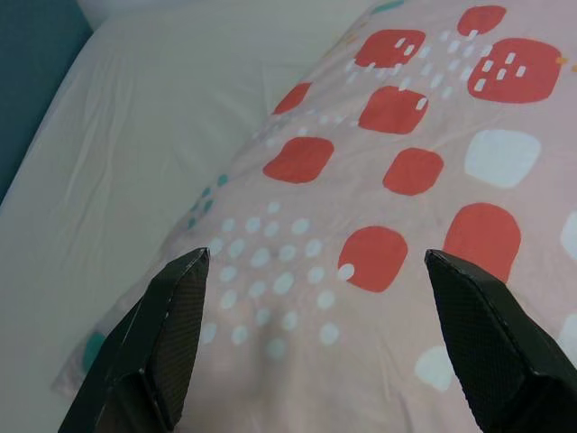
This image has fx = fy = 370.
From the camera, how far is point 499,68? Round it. 32 cm.
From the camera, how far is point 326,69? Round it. 40 cm.
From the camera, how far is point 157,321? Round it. 7 cm.
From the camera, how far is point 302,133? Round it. 34 cm.
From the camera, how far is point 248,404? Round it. 24 cm.
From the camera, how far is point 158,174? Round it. 54 cm.
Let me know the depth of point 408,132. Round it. 30 cm.
